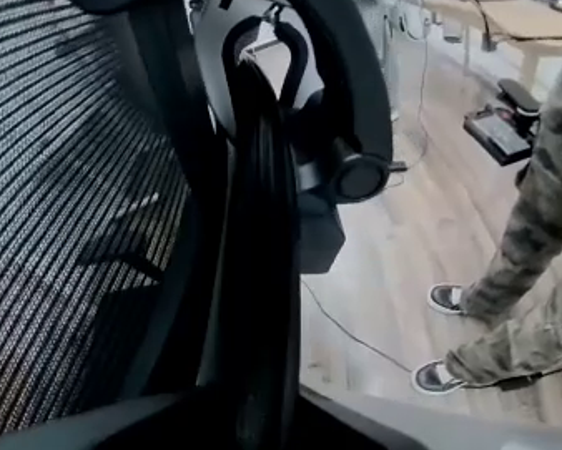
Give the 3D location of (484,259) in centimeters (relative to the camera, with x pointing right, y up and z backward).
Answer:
(82.5, -11.3, -87.2)

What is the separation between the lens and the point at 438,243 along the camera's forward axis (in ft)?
3.19

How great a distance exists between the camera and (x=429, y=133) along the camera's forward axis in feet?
4.44

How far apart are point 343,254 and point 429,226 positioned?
0.40 metres

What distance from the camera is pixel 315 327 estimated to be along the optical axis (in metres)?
0.91

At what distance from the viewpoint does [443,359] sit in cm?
69.8

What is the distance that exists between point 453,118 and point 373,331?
1.39 m

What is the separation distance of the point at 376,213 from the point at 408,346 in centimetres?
59.7

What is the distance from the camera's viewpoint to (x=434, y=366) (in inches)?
26.83

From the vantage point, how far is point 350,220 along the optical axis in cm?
115.9

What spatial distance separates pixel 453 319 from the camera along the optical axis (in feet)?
2.56

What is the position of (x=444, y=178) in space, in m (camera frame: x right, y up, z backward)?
(0.806, 0.247, -1.152)

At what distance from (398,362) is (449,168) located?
983 mm

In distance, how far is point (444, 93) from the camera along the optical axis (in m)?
1.55

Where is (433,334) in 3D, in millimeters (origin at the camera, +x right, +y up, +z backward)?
(550, -371, -774)

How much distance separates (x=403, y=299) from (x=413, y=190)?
0.56 metres

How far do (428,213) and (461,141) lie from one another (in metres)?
0.58

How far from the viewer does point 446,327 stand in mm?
772
